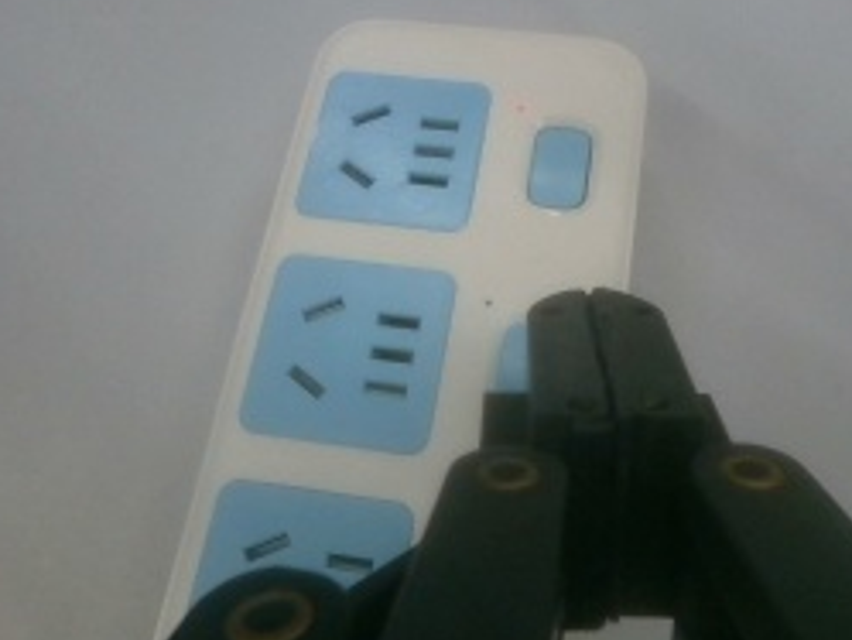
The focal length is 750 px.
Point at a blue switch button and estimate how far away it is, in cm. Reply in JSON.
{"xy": [562, 165], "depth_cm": 14.8}
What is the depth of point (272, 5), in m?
0.201
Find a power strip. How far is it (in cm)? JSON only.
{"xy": [460, 189], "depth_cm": 14.6}
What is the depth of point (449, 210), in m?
0.145
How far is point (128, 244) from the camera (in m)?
0.177
